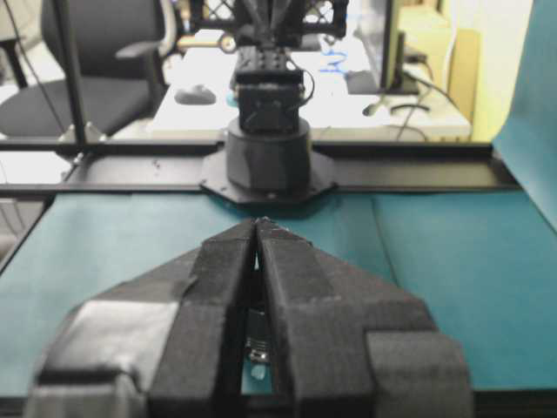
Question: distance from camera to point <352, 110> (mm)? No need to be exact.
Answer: 1199 mm

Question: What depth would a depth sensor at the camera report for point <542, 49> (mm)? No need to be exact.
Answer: 751 mm

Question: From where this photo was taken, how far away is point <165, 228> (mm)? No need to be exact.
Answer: 745 mm

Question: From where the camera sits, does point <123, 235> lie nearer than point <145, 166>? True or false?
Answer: true

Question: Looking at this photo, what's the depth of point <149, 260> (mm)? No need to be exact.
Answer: 680 mm

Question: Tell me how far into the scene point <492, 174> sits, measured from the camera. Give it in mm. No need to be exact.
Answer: 870 mm

